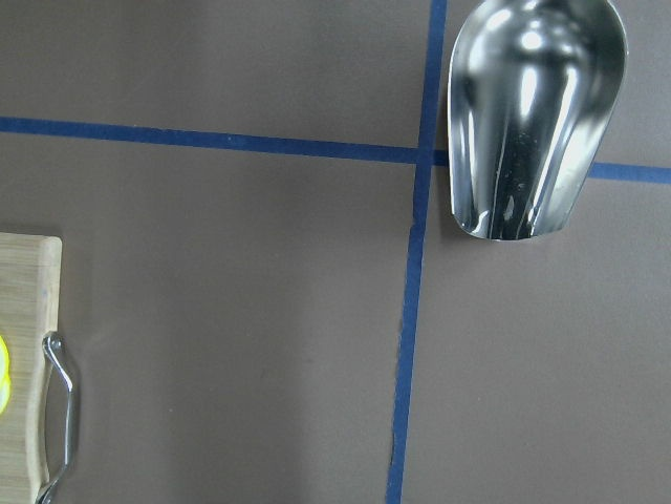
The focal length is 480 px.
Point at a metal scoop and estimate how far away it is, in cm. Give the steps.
Position in the image: (534, 117)
Edge pixels: (447, 120), (609, 120)
Size in the image = 609 − 447 = 162 px
Actual size ≈ 9.4 cm
Distance from the camera = focal length × actual size ÷ size in the image = 480 × 9.4 ÷ 162 = 27.9 cm
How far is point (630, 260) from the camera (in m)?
0.32
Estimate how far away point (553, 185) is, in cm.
29.4
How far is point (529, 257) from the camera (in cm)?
31.8
